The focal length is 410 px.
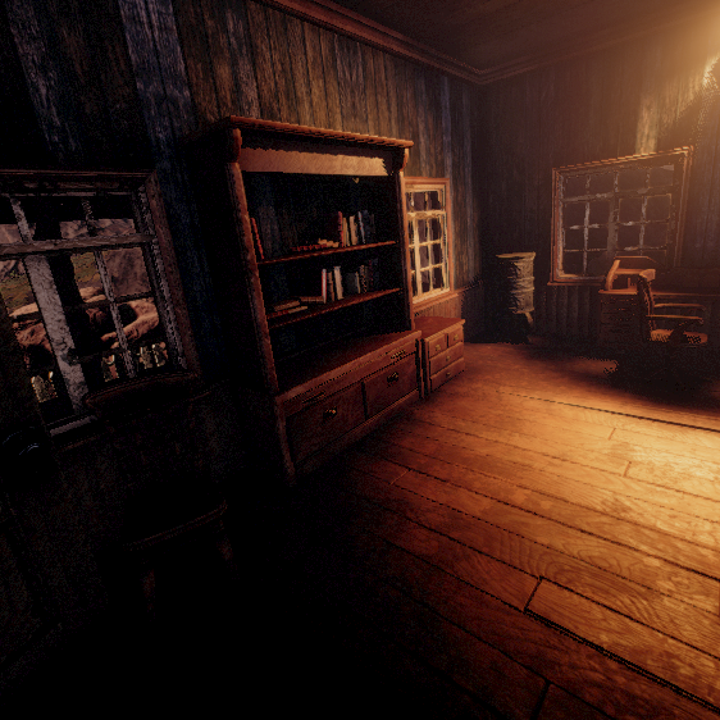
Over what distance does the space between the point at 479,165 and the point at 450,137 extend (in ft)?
3.18

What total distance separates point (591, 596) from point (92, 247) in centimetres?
352

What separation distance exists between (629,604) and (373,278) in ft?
11.0

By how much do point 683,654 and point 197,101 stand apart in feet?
14.1

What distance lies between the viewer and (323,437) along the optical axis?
357 centimetres

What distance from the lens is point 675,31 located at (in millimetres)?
4399

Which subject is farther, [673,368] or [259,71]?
[673,368]

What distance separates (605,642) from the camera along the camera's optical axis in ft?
6.25

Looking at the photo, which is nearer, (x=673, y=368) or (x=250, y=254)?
(x=250, y=254)

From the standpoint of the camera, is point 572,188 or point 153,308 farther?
point 572,188

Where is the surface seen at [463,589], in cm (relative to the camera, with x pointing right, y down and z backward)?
(57, 125, -228)

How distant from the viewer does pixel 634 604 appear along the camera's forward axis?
208 centimetres

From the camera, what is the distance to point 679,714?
1632 millimetres

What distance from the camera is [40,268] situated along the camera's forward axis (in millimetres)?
2481

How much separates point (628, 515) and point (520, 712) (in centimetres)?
149

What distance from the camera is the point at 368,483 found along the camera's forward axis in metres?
3.29

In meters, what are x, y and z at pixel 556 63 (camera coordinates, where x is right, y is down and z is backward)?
(2.60, -3.92, -5.17)

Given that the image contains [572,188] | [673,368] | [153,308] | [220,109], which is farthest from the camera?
[572,188]

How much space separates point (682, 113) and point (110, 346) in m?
10.4

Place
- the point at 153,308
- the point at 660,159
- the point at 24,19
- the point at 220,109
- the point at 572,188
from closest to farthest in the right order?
the point at 24,19 < the point at 220,109 < the point at 660,159 < the point at 153,308 < the point at 572,188

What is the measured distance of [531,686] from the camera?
5.89 ft

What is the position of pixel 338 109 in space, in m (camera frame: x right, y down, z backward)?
(-0.20, -2.51, -4.00)

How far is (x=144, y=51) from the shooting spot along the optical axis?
2693 millimetres
